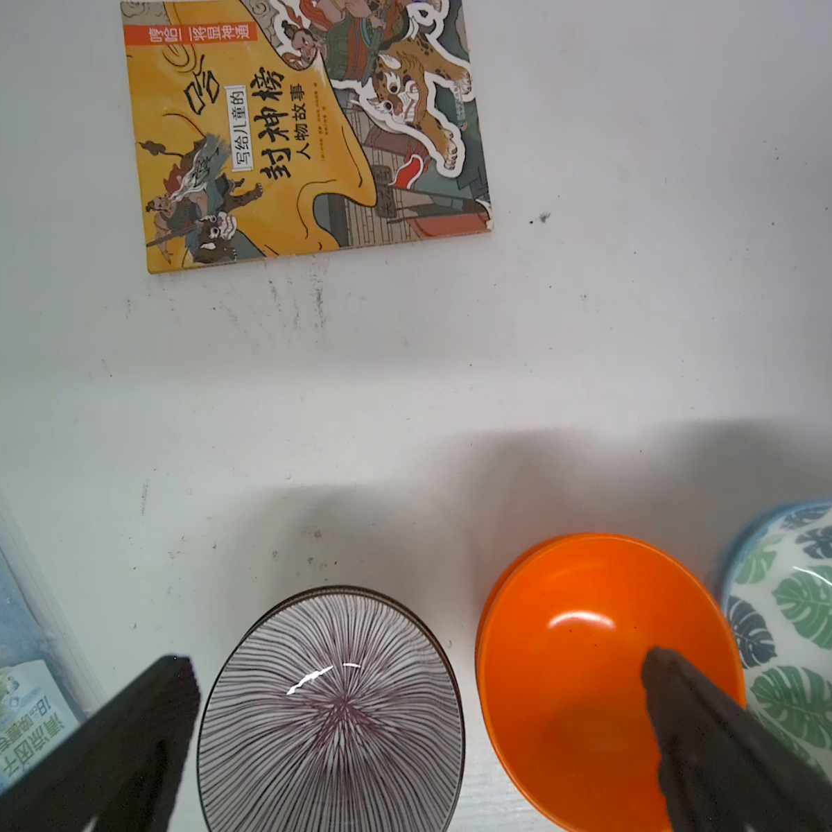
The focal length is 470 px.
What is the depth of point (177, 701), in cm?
8.9
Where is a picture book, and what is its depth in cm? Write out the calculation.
Position in the image: (306, 119)
Endpoints: (134, 138), (475, 99)
Span in pixels = √((475 − 134)² + (138 − 99)²) = 343 px
Physical span ≈ 23.0 cm
Depth = focal length × physical span ÷ span in pixels = 470 × 23.0 ÷ 343 = 31.5 cm
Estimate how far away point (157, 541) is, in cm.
28.1
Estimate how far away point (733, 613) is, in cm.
25.5
